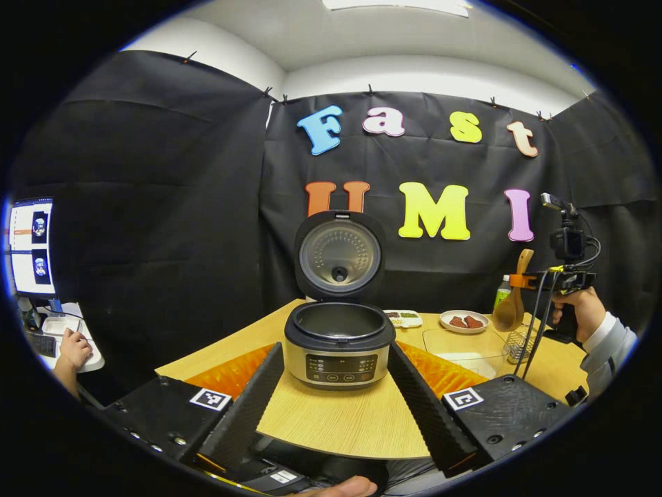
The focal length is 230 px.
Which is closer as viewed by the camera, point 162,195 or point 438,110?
point 162,195

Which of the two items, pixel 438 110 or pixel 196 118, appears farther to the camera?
pixel 438 110

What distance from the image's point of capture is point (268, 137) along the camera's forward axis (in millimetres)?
1074

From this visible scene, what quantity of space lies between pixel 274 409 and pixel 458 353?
1.548 feet

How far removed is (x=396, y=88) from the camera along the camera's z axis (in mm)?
938

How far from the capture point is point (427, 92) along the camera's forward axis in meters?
0.87

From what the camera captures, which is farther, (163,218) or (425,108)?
(425,108)

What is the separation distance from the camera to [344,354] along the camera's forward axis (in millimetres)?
319

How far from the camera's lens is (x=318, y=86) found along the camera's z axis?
1.06 meters

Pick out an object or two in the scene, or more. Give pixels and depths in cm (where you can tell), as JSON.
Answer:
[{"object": "rice cooker", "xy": [337, 348], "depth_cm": 32.3}, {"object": "clear shallow container", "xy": [461, 343]}, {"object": "wire chopstick holder", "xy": [518, 343]}, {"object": "wooden spoon", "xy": [512, 307]}]

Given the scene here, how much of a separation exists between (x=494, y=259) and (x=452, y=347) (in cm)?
56.6

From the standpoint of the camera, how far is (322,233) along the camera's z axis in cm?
52.0

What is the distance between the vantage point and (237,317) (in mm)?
976

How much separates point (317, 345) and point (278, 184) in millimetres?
957

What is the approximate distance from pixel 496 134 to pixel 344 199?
950mm

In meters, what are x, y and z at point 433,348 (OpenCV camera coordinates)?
(0.284, 0.318, 0.509)

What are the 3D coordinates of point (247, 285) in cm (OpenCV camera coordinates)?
(-42.1, 20.8, 103.1)

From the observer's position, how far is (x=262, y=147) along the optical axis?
3.428ft
